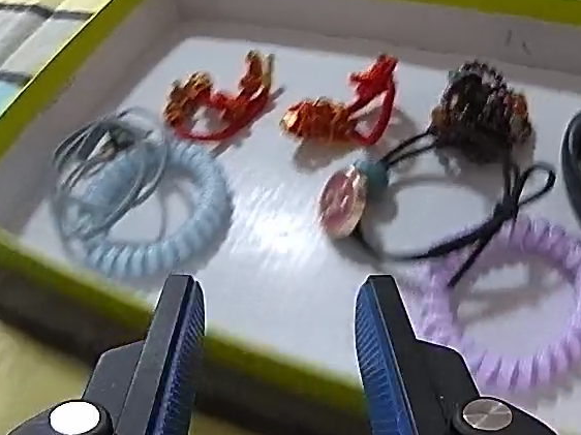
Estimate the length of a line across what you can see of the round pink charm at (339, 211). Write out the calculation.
True span ≈ 2.2 cm
Edges: (333, 239), (351, 168)
Span in pixels = √((351 − 333)² + (239 − 168)²) = 73 px
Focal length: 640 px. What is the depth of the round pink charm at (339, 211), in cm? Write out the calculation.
Distance from the camera = focal length × true span ÷ span in pixels = 640 × 2.2 ÷ 73 = 19.3 cm
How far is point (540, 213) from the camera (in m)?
0.184
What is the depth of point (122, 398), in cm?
8.5
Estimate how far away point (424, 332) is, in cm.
16.3
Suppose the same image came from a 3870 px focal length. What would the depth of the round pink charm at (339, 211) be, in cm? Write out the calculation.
Distance from the camera = focal length × true span ÷ span in pixels = 3870 × 2.2 ÷ 73 = 116.6 cm
